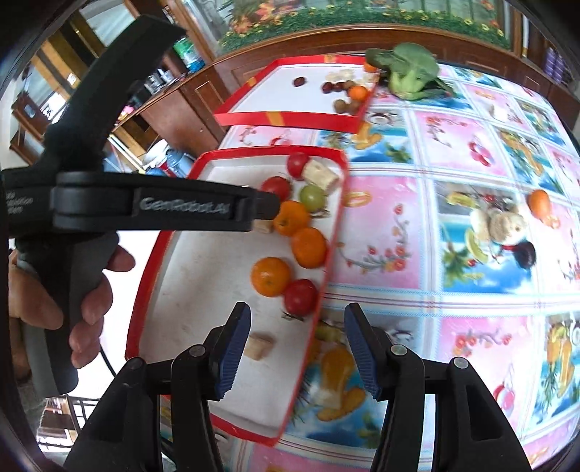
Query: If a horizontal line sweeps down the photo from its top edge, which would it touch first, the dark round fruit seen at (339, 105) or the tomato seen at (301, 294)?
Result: the dark round fruit
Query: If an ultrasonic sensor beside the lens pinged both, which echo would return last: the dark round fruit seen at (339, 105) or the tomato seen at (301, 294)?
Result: the dark round fruit
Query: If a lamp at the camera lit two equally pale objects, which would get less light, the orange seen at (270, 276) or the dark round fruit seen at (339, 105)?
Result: the dark round fruit
